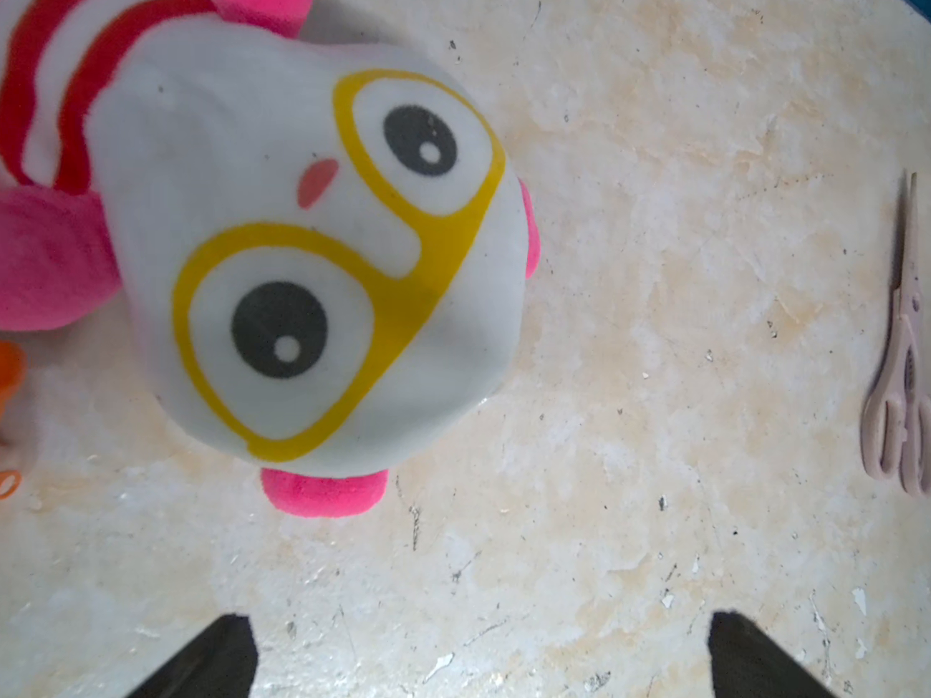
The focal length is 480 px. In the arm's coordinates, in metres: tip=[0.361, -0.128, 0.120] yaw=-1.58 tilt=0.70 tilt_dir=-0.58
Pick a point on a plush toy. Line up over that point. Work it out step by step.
Plush toy: pixel (290, 188)
Where the gripper would land: (381, 530)
Gap right in the picture ≈ -0.039 m
Gap up in the picture ≈ 0.089 m
Picture right, in the arm's axes = (cos(yaw), sin(yaw)) = (cos(-1.58), sin(-1.58)) = (-0.009, -1.000)
Picture up, in the arm's axes = (-sin(yaw), cos(yaw)) = (1.000, -0.009)
Move = gap right · picture right + gap up · picture up = -0.039 · (-0.009, -1.000) + 0.089 · (1.000, -0.009) = (0.089, 0.038) m
Goal = tip + move = (0.361, -0.128) + (0.089, 0.038) = (0.450, -0.090) m
Length of the move = √(0.089² + 0.038²) = 0.097 m
Lined up to begin with (within 0.02 m)? 0.097 ≥ 0.02, so no
